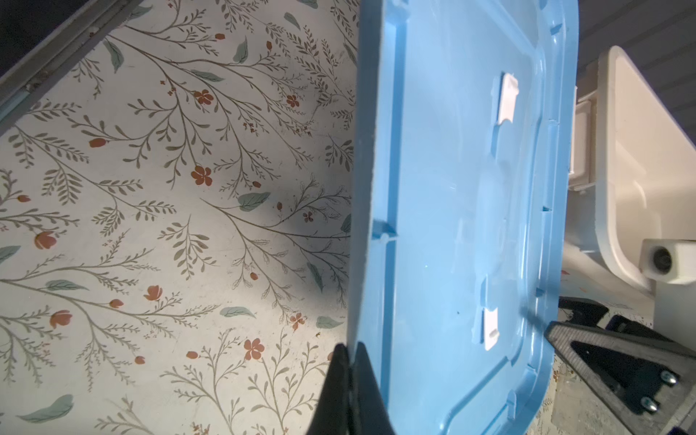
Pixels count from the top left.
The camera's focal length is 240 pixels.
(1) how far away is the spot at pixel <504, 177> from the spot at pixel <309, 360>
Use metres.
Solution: around 0.239 metres
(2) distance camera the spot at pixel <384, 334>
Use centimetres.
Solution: around 10.5 centimetres
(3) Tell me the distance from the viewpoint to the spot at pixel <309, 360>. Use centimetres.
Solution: around 25.7 centimetres
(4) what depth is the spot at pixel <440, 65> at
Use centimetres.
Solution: around 11.1 centimetres
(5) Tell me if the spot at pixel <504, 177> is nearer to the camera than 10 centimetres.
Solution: no
